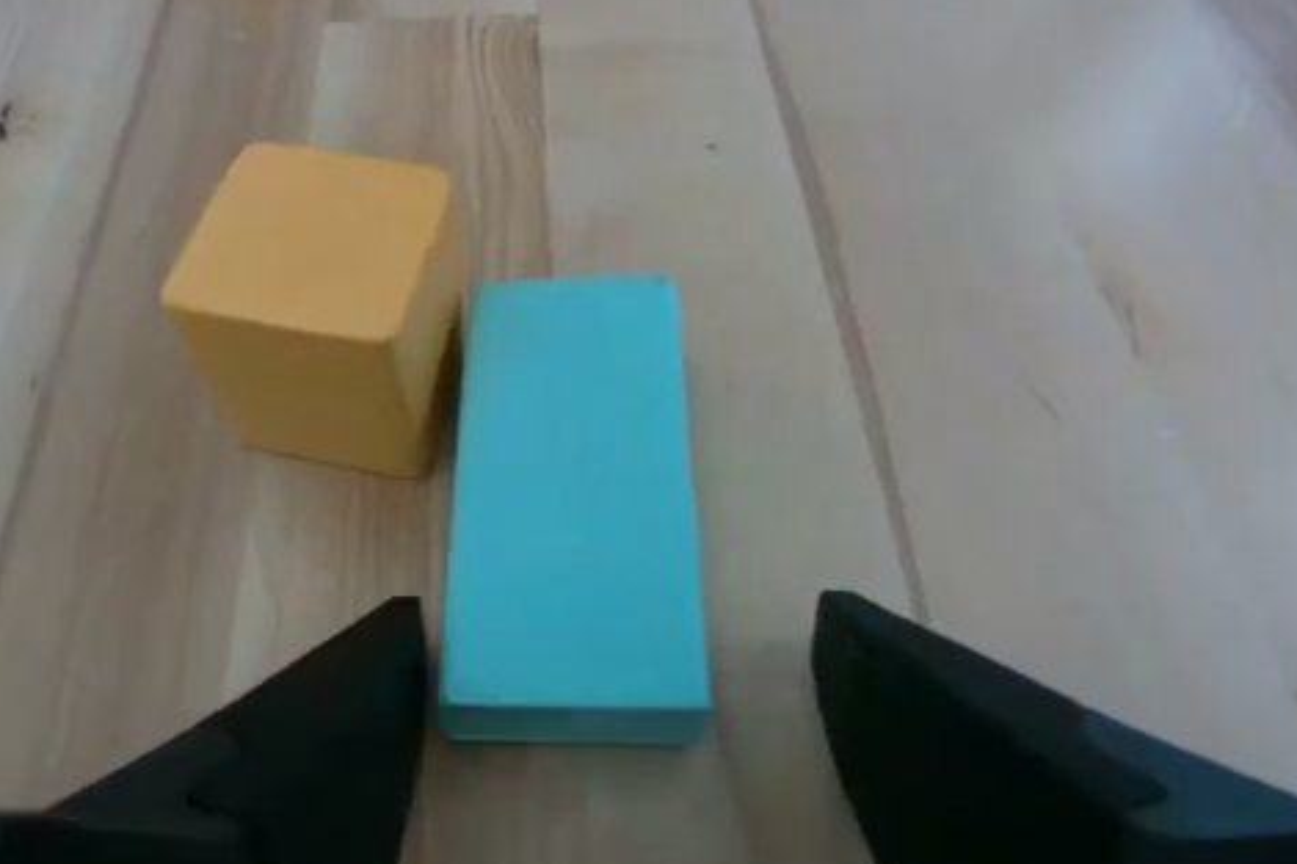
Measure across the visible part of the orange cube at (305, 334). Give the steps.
True span ≈ 4.0 cm
Endpoints: (288, 453), (332, 153)
Apparent span = √((332 − 288)² + (453 − 153)²) = 303 px
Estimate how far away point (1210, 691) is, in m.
0.108
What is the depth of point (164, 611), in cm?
11.6
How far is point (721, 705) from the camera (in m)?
0.108
